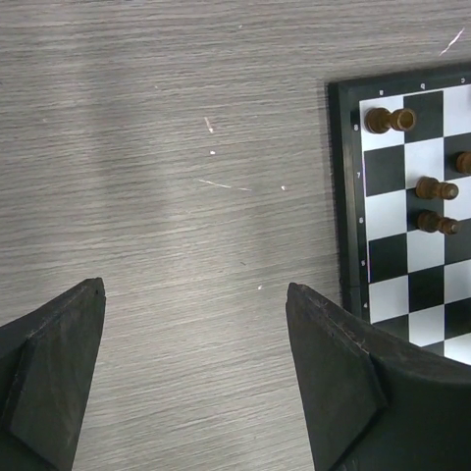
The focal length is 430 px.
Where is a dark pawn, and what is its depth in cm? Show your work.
Location: (431, 188)
Opposite edges: (415, 187), (457, 189)
Size in the image = sqrt((457 - 415)**2 + (189 - 187)**2) = 42 px
Real size ~ 2.7 cm
Depth = focal length * real size / size in the image = 430 * 2.7 / 42 = 27.6 cm
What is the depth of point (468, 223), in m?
0.316
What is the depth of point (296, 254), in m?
0.308
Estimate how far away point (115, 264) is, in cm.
28.0
